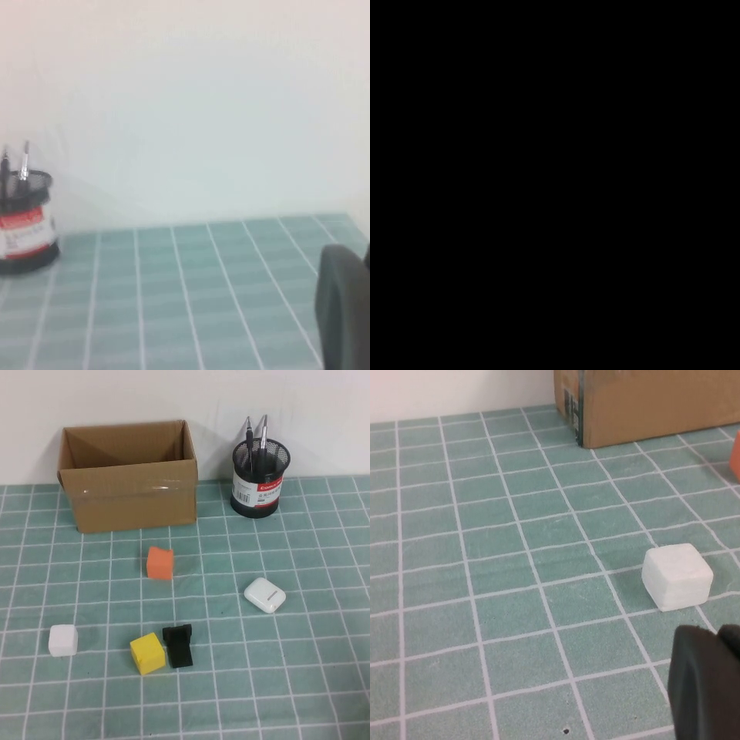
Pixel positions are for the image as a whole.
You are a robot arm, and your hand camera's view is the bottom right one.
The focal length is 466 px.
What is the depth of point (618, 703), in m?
0.27
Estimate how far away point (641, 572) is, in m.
0.35
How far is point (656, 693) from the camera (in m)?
0.28
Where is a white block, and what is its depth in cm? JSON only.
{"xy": [677, 575], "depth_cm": 30.6}
